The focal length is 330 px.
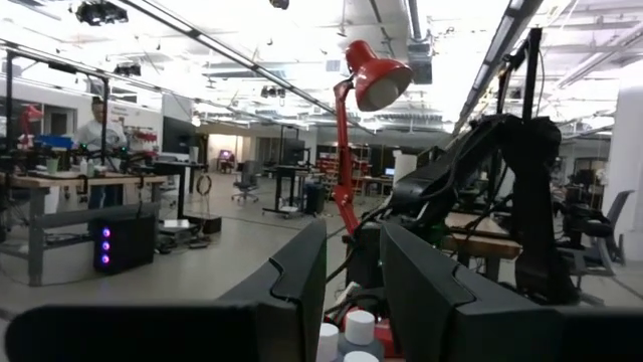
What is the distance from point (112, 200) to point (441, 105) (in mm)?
4805

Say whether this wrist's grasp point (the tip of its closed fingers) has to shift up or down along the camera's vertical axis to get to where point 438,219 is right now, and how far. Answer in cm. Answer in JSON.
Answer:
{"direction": "down", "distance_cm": 2.9}

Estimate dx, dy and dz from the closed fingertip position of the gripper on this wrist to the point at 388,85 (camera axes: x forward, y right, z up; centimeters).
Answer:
(52.8, 11.7, 21.1)

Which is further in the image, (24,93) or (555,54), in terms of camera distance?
(555,54)

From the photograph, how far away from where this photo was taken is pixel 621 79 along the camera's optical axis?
168.52 inches

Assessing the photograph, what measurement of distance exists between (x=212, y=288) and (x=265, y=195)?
3342mm

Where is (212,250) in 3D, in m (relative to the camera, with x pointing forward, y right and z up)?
(3.920, -1.341, -0.806)

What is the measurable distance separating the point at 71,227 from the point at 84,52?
9.426 feet

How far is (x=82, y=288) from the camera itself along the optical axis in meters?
2.637

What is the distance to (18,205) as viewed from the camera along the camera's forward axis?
2788 mm

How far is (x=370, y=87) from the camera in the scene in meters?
0.622

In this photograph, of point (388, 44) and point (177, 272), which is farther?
point (388, 44)

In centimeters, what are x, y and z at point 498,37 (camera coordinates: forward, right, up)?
(320.9, 174.4, 145.6)

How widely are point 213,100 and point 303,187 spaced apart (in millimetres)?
2226

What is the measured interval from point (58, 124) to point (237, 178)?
2.598 metres

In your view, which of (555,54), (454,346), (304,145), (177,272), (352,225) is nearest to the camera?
(454,346)

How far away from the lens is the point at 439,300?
0.063 metres

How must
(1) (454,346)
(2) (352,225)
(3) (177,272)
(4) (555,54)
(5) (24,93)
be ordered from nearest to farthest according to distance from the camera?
(1) (454,346), (2) (352,225), (3) (177,272), (5) (24,93), (4) (555,54)

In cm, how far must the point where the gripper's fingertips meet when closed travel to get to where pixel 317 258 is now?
3.1

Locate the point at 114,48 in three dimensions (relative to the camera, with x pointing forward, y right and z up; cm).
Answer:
(476.8, -310.3, 200.1)

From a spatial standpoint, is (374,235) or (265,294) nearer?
(265,294)

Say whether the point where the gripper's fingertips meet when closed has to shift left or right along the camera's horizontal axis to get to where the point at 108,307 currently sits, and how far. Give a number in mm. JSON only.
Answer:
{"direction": "left", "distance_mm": 34}

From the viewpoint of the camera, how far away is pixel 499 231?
5.746 ft

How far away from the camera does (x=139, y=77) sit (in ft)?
16.408

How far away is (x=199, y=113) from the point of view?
5429 mm

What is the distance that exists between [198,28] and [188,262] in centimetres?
283.1

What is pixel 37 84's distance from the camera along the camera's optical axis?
3774mm
